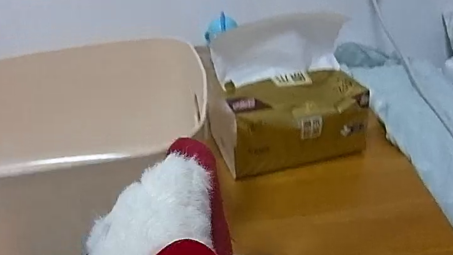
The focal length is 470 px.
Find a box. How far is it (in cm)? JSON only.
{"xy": [297, 118], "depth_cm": 38.5}
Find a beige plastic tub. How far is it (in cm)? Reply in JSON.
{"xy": [9, 155], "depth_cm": 45.7}
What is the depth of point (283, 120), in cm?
38.4
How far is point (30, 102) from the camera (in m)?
0.433
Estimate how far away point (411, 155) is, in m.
0.407
